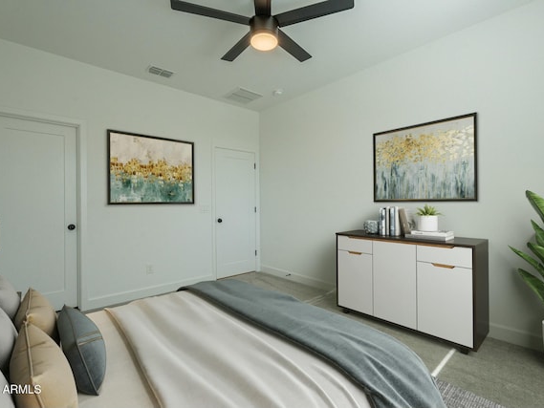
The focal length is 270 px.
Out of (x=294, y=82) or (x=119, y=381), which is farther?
(x=294, y=82)

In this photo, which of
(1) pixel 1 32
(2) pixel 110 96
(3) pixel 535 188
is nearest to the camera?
(3) pixel 535 188

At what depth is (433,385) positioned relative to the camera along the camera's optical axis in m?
1.16

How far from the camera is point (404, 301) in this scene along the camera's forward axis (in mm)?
2481

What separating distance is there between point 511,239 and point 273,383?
246 centimetres

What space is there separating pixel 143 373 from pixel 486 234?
280 cm

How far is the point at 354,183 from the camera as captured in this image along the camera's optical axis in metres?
3.43

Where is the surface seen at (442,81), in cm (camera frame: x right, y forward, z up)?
(169, 267, 121)

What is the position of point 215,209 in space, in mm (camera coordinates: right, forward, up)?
(-863, 4249, -87)

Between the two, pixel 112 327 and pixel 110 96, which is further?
pixel 110 96

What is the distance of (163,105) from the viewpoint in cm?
375

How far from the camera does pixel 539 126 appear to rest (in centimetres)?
217

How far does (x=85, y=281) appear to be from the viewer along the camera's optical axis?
3160 millimetres

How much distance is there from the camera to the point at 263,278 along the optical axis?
4.33 meters

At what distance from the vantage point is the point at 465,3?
7.17 ft

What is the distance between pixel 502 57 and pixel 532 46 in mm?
190

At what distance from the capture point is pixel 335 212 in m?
3.66

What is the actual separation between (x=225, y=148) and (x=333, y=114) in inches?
68.8

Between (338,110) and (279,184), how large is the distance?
148 cm

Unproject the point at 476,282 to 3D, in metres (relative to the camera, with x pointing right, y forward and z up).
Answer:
(1.61, 2.11, -0.61)

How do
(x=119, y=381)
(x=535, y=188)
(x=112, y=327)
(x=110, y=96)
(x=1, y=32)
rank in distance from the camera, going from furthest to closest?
(x=110, y=96), (x=1, y=32), (x=535, y=188), (x=112, y=327), (x=119, y=381)

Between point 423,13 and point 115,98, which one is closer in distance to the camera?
point 423,13

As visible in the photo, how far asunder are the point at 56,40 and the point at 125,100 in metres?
0.84
